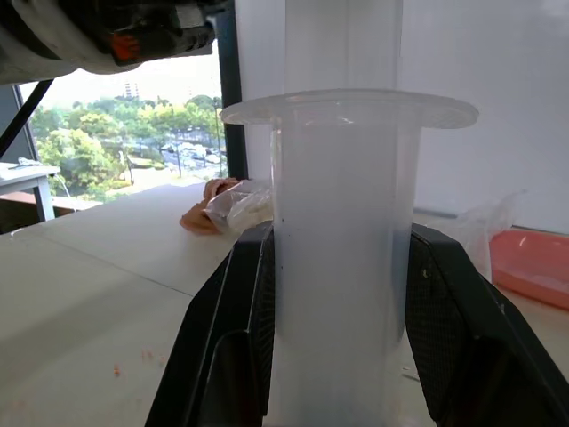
In camera coordinates, the spot at x=348, y=159 has a depth of 7.7 centimeters.
Between the spot at x=348, y=159 and the spot at x=328, y=154, the distance is 0.5 centimeters.
The distance of the spot at x=375, y=275 from the spot at x=283, y=173 is about 3.2 centimeters.
The distance between the lens and the spot at x=370, y=212 is 7.9 centimeters.
The direct distance between the spot at x=372, y=55 and the spot at x=370, y=212 works out to 3.4 centimeters.
In this image, the depth of the spot at x=375, y=275 is roughly 8.1 centimeters.
From where the picture was taken, the spot at x=372, y=55 is about 7.7 centimeters away.
The distance from the camera to the spot at x=328, y=154 is 7.7 centimeters.
